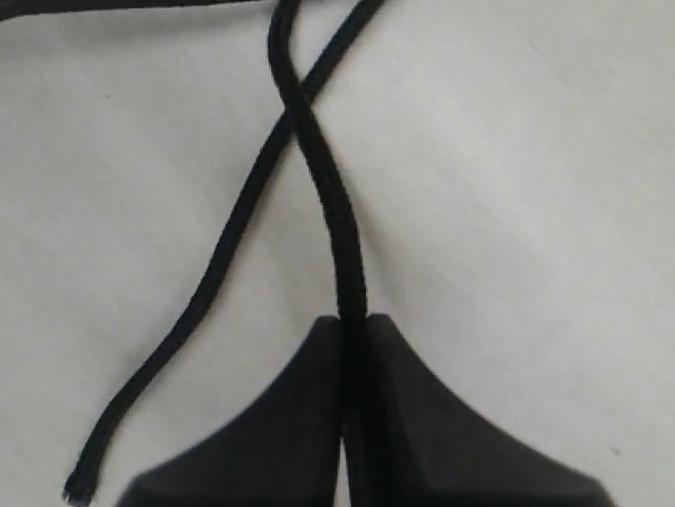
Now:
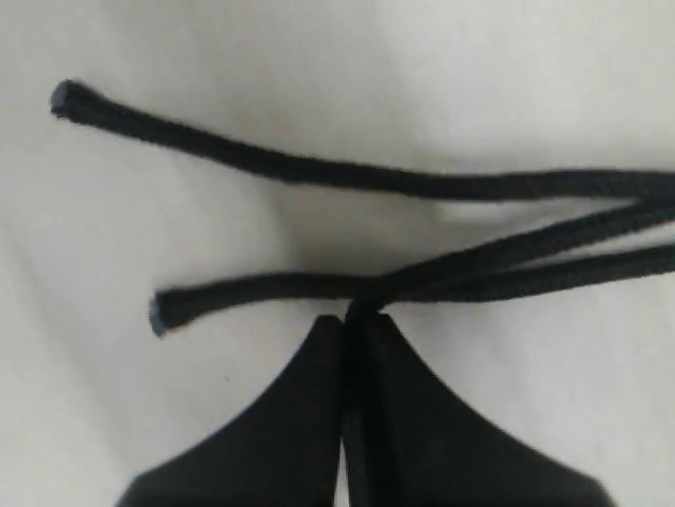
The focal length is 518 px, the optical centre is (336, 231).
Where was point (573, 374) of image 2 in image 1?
[124, 184]
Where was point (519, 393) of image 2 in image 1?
[92, 212]
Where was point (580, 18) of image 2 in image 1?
out of view
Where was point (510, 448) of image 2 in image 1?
on the gripper
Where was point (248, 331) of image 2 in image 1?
out of view
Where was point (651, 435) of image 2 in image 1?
[200, 215]
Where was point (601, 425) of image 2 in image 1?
[162, 218]
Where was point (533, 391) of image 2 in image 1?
[102, 207]
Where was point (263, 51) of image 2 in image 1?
out of view
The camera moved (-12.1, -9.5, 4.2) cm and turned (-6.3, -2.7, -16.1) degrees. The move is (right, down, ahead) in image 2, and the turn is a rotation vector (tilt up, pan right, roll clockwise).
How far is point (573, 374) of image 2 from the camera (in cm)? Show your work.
In image 1: (124, 184)
Lens distortion: small
Corrected for the turn = (124, 184) rotated by (6.3, 2.7, 16.1) degrees = (177, 73)
Shift in x = 177 - 573 = -396 px
Pixels from centre = 177 - 336 = -159 px
Depth = (focal length * move right - pixels from centre * move ahead) / shift = (518 * (-12.1) - (-159) * 4.2) / (-396) = (-6267.8 - (-667.8)) / (-396) = -5600 / (-396) = 14.1 cm
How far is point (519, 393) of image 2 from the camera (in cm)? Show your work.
In image 1: (92, 212)
Lens distortion: small
Corrected for the turn = (92, 212) rotated by (6.3, 2.7, 16.1) degrees = (140, 93)
Shift in x = 140 - 519 = -379 px
Pixels from centre = 140 - 336 = -196 px
Depth = (focal length * move right - pixels from centre * move ahead) / shift = (518 * (-12.1) - (-196) * 4.2) / (-379) = (-6267.8 - (-823.2)) / (-379) = -5444.6 / (-379) = 14.4 cm
